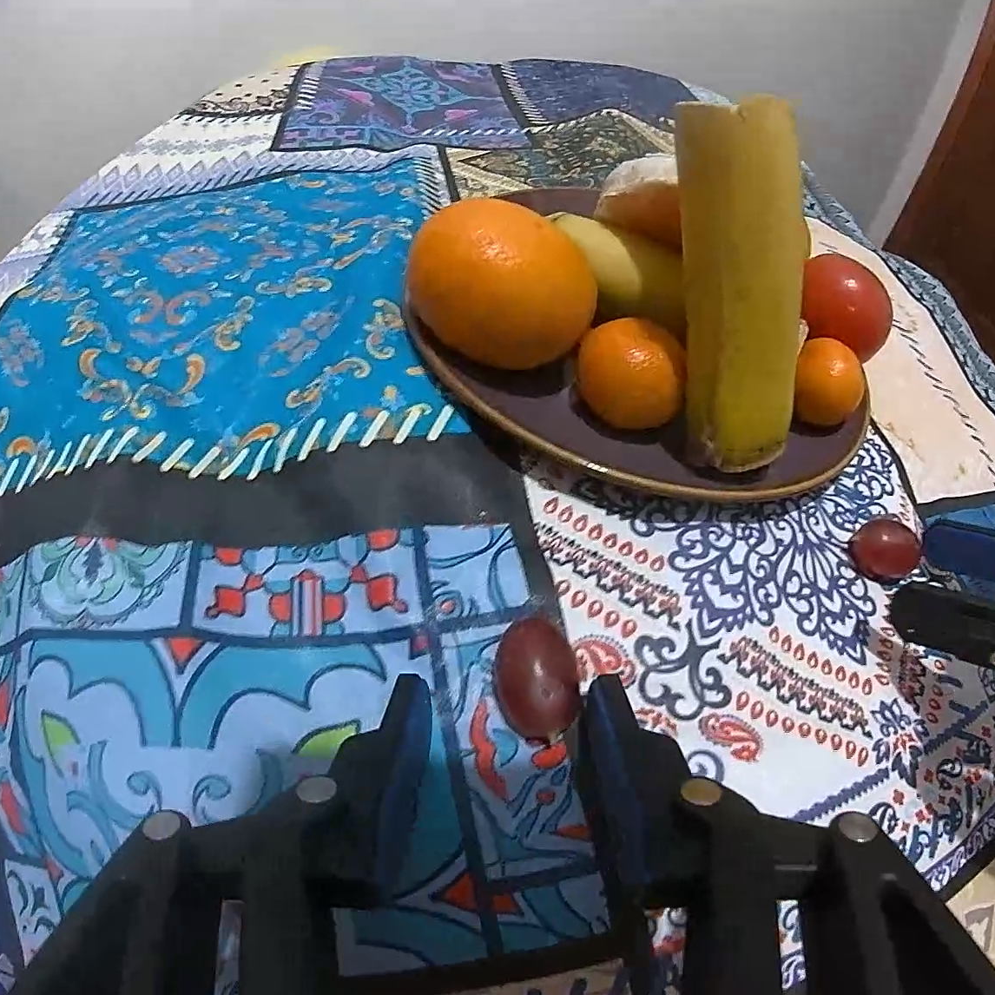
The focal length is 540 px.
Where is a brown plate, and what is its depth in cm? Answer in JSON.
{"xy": [537, 408], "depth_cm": 16.2}
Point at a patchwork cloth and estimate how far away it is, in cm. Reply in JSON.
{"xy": [165, 510], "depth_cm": 13.5}
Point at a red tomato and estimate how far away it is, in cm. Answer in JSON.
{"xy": [846, 306], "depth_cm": 16.0}
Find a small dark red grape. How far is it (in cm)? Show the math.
Position in the image: (537, 670)
Edges: (524, 619), (547, 738)
Span in pixels = √((547 - 524)² + (738 - 619)²) = 121 px
Physical span ≈ 2.8 cm
Distance = focal length · physical span / span in pixels = 540 · 2.8 / 121 = 12.5 cm
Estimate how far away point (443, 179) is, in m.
0.27
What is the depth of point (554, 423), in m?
0.16
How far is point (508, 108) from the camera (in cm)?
36.0
